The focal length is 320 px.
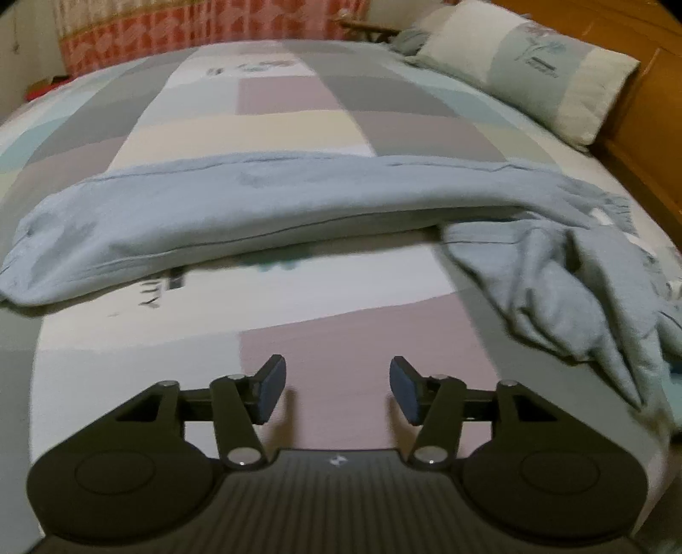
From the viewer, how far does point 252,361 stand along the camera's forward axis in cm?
18.5

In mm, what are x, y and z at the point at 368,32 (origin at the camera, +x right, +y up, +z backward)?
(156, 1411, -1366)

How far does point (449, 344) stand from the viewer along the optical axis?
208 mm

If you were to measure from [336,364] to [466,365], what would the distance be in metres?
0.09

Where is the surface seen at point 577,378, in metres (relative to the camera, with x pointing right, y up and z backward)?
(0.189, -0.073, -0.198)

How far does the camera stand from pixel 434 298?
0.23 meters

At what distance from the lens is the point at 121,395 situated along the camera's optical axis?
0.508 ft

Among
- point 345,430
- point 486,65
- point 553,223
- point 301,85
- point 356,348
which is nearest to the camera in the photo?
point 345,430

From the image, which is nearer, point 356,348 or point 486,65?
point 356,348

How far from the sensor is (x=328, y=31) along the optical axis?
1.76m

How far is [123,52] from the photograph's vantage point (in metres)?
1.37

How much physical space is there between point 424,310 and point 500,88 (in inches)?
32.08

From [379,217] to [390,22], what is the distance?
251.3 cm

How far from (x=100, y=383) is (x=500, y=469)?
213 mm

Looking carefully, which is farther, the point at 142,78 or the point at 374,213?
the point at 142,78

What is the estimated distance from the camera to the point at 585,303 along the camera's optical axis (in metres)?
0.20

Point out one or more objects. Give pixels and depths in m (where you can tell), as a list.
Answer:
- wooden headboard (640, 141)
- pale blue-grey cotton garment (264, 212): 0.224 m

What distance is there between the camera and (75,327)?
0.572 ft
